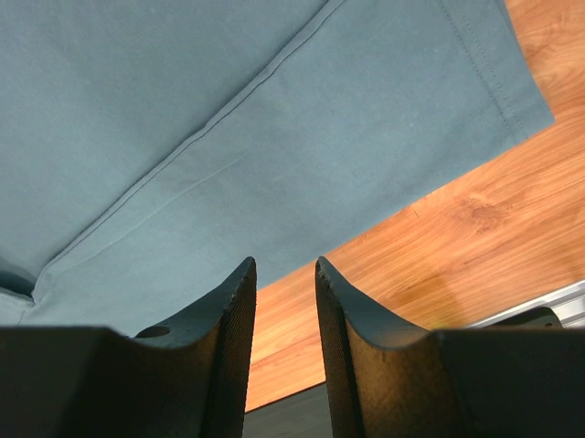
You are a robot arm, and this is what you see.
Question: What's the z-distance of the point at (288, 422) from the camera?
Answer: 42.3 cm

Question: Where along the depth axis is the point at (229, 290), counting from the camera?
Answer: 10.5 cm

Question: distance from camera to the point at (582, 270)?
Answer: 29.3 cm

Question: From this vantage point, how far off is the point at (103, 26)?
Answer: 20.4 cm

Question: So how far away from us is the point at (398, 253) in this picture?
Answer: 28.8 cm

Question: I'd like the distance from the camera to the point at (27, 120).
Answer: 23.5 cm

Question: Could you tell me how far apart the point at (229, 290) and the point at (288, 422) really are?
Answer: 39.0 cm

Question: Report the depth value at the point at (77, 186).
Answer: 26.0 cm

